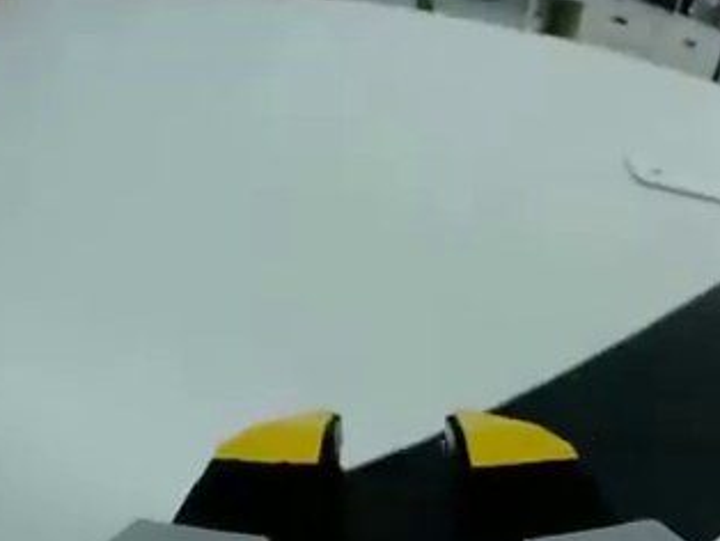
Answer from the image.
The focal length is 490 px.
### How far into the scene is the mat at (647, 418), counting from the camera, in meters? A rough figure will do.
0.20 meters.

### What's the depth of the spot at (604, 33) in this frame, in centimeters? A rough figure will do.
I'd estimate 189 centimeters.

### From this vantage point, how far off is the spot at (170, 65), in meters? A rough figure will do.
Its depth is about 0.55 meters.

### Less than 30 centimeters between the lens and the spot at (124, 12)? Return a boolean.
False

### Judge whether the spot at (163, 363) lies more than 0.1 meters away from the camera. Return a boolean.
True

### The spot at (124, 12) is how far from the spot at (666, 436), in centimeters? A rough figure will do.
They're about 102 centimeters apart.

